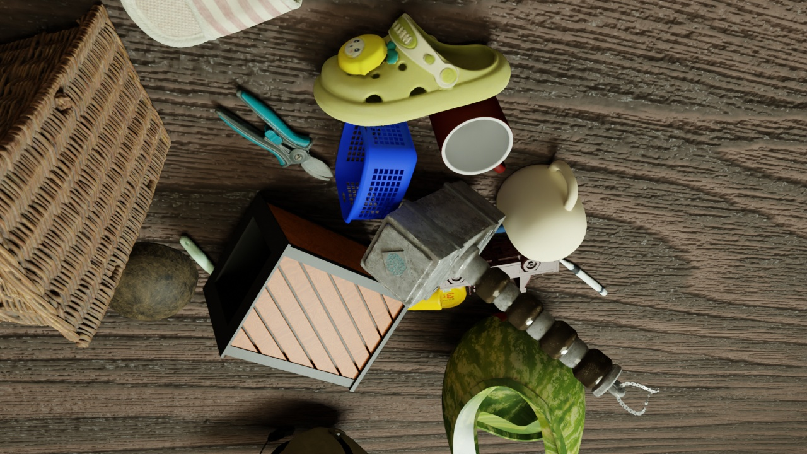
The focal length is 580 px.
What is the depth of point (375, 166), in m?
0.59
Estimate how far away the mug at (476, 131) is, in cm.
61.0
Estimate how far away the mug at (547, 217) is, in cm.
70.9
